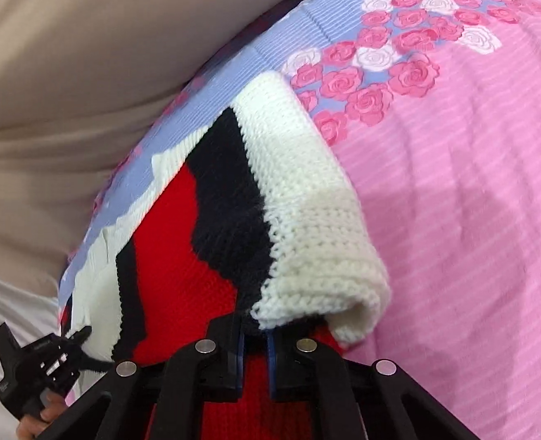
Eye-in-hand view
Camera distance of the spot at pixel [308, 30]? Approximately 215 mm
Need to know if the spot at pixel [143, 94] is further from the camera than the spot at pixel [95, 59]. True or false? True
How much more distant than the spot at pixel [356, 74] is the spot at pixel [75, 219]? Approximately 477 mm
Measure the spot at pixel [95, 59] to the spot at pixel [251, 72], straight line. Approximately 283 mm
Would you say the spot at pixel [188, 49] sits under 500 mm away from the camera? True or false? True
Work out how far the spot at pixel [356, 74] is from the spot at pixel [308, 30]. Approximately 118 mm
How far away does the spot at pixel [251, 72] sit from the point where this was shot? Approximately 253 mm
